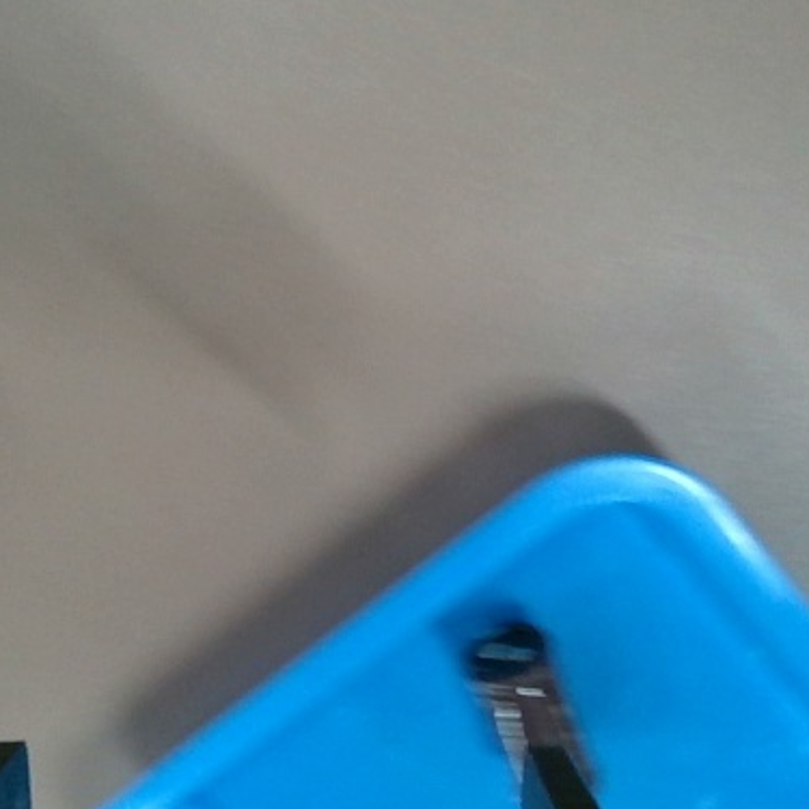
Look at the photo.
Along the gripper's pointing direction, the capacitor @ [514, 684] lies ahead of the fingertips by 9.7 centimeters.
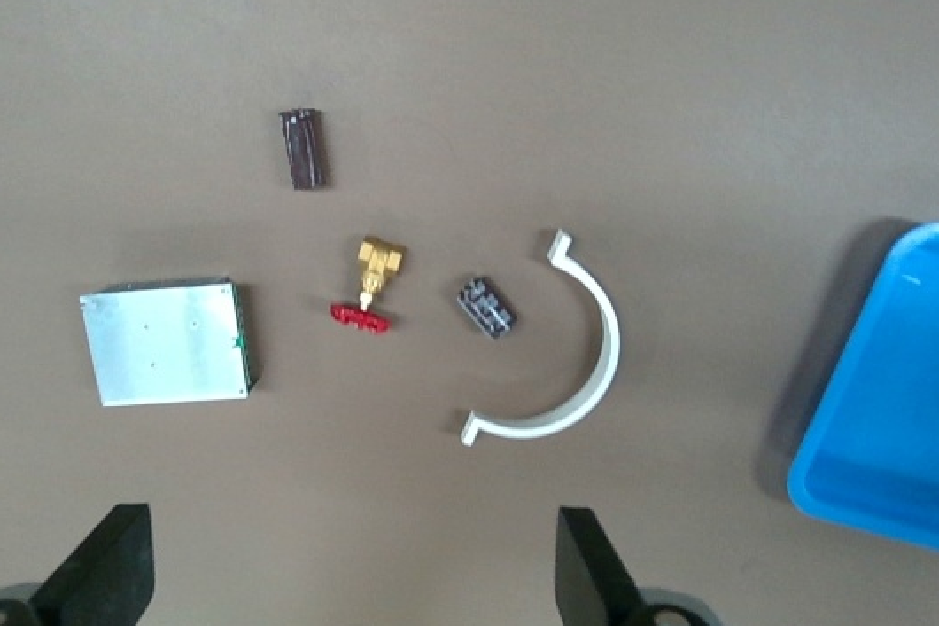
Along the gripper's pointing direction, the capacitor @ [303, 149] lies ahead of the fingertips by 39.0 centimeters.
